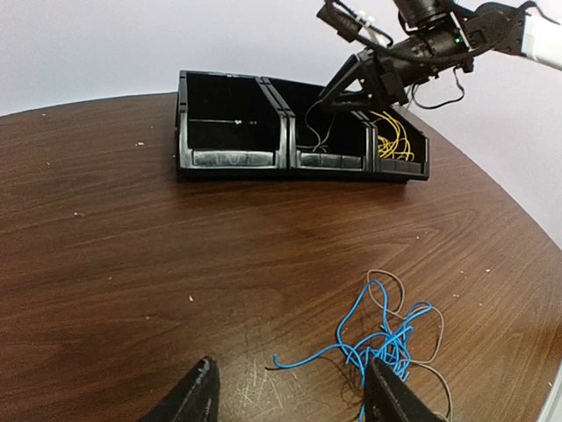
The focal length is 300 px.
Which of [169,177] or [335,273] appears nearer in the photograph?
[335,273]

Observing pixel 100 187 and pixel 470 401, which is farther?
pixel 100 187

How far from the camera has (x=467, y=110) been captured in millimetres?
685

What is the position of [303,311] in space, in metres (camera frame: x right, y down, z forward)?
(0.012, 0.077, 0.241)

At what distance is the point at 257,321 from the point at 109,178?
230mm

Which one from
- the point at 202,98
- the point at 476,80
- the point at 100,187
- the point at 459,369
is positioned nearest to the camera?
the point at 459,369

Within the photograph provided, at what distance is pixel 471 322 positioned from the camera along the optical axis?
0.897ft

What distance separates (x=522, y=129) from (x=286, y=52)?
0.608 m

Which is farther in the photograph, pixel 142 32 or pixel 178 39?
pixel 178 39

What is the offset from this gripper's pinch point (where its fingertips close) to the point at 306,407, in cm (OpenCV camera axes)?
(1.2, 8.1, 8.9)

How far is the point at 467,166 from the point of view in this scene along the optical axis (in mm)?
611

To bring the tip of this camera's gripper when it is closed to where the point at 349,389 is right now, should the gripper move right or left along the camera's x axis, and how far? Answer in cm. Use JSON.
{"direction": "right", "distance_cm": 4.6}

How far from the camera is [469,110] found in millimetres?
681

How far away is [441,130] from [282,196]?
0.674m

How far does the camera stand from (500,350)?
0.252 metres

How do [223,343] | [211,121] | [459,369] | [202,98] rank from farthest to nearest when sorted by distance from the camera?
1. [211,121]
2. [202,98]
3. [459,369]
4. [223,343]

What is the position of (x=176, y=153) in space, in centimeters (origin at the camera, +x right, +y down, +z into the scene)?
(-11.6, -6.9, 28.6)

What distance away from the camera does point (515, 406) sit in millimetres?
201

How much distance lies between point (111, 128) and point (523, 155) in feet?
2.872

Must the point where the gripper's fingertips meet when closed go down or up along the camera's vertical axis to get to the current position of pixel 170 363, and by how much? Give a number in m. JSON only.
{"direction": "down", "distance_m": 0.048}

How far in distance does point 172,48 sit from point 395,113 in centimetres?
41.7

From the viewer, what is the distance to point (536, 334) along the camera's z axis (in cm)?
28.1

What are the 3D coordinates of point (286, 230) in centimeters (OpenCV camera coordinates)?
(-0.2, 1.1, 30.5)

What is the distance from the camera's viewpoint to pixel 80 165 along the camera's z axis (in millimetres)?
292

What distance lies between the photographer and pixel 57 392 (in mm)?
135

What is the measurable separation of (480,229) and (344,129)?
280mm

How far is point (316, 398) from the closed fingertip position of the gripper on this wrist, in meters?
0.124
